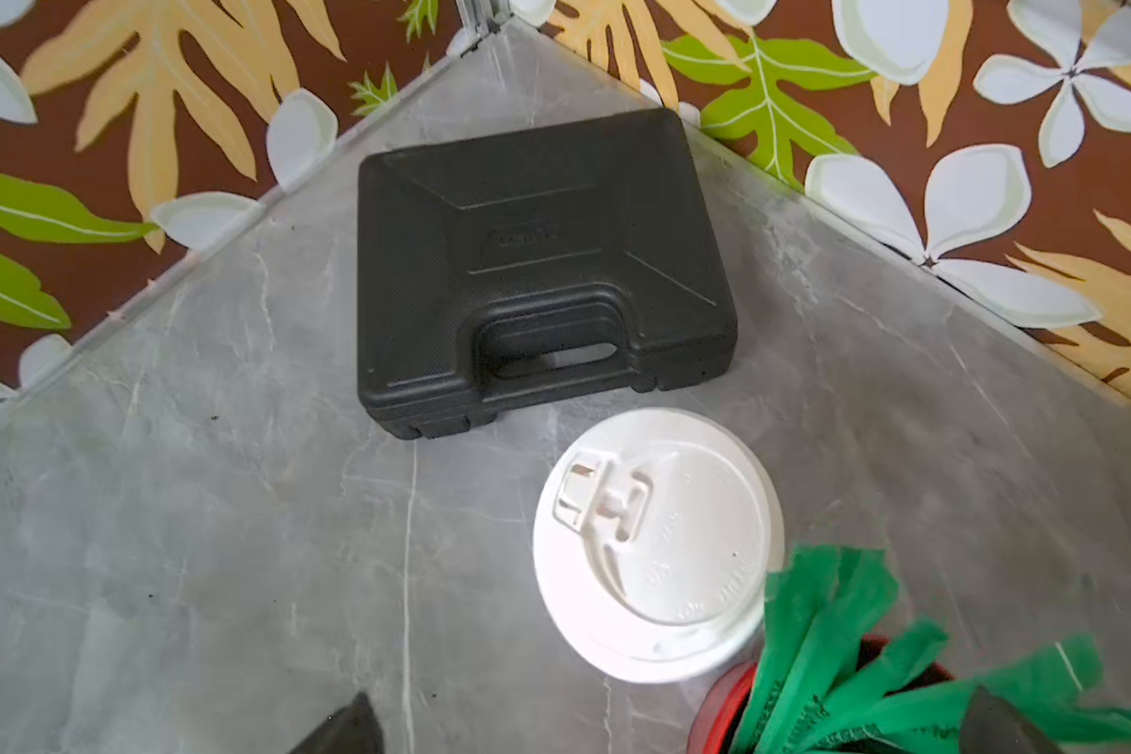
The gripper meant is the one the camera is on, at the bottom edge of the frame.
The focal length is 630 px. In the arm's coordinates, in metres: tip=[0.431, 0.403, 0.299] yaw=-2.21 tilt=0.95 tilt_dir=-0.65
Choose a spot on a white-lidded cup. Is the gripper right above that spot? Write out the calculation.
White-lidded cup: at (658, 544)
Spot straight below the gripper: (653, 741)
Gap right in the image: about 0.001 m
Gap up in the image: about 0.056 m
Image right, in the arm's axes = (cos(yaw), sin(yaw)) = (cos(-2.21), sin(-2.21)) = (-0.597, -0.803)
Image up, in the arm's axes = (-sin(yaw), cos(yaw)) = (0.803, -0.597)
Move = gap right * image right + gap up * image up = 0.001 * (-0.597, -0.803) + 0.056 * (0.803, -0.597) = (0.044, -0.034) m
New position = tip + move = (0.431, 0.403) + (0.044, -0.034) = (0.475, 0.369) m
Distance to move = sqrt(0.044^2 + (-0.034)^2) = 0.056 m
Lined up (within 0.02 m)? 0.056 >= 0.02, so no
